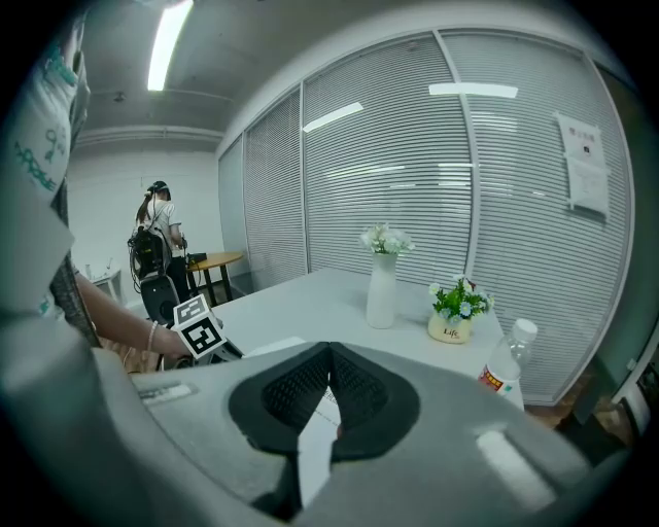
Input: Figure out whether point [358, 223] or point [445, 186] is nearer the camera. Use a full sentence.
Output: In the depth comparison of point [445, 186] and point [358, 223], the closer one is point [445, 186].
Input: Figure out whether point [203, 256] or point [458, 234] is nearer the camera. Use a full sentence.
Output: In the depth comparison of point [458, 234] and point [203, 256], the closer one is point [458, 234].
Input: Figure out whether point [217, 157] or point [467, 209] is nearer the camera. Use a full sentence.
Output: In the depth comparison of point [467, 209] and point [217, 157], the closer one is point [467, 209].
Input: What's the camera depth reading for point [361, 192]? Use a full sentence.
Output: The estimated depth of point [361, 192] from the camera is 36.1 inches.
